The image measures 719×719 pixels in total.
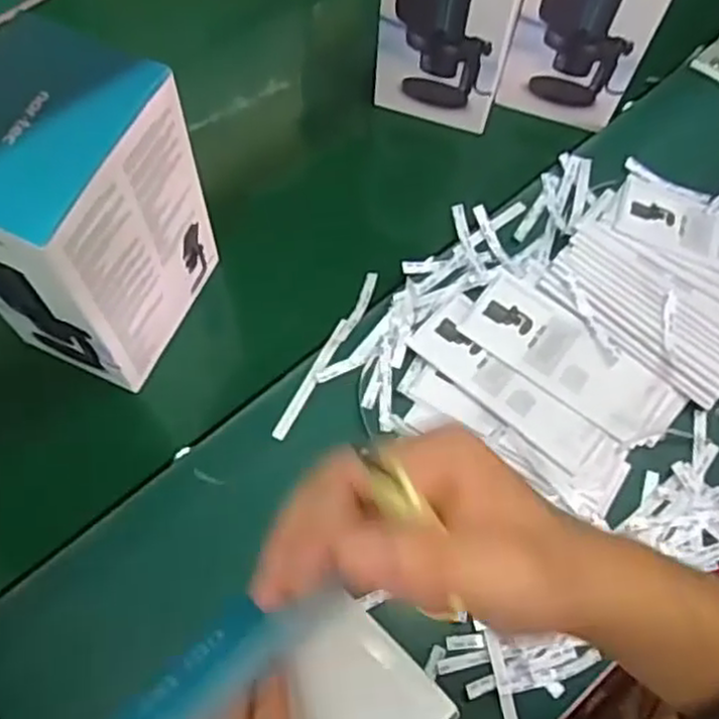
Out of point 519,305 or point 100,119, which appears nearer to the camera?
point 100,119

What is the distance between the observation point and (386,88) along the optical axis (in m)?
0.742

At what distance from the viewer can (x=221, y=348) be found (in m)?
0.777

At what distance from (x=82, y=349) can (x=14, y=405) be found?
0.161m

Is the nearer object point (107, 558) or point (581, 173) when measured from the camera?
point (107, 558)

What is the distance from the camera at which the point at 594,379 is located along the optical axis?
0.644 m

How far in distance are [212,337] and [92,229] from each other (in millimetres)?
301

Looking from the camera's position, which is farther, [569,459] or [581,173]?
[581,173]

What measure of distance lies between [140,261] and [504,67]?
41.5cm

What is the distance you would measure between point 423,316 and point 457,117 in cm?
22.2

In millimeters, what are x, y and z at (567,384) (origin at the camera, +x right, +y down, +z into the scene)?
(179, 22, 643)

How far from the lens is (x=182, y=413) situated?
75.0cm

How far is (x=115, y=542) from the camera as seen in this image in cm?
59.2

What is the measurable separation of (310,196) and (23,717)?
1.021 meters

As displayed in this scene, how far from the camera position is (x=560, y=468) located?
609mm

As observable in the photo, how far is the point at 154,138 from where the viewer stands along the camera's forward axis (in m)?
0.496

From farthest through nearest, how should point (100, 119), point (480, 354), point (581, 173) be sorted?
point (581, 173) > point (480, 354) > point (100, 119)

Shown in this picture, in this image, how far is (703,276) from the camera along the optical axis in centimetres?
68.6

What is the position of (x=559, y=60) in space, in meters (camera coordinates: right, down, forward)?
(0.185, -0.276, 0.704)

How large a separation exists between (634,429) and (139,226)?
426mm

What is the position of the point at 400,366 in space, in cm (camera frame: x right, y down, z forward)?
(3.6, 0.7, 64.6)

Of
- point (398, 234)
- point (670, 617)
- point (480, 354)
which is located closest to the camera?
point (670, 617)

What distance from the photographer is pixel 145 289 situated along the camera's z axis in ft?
1.873
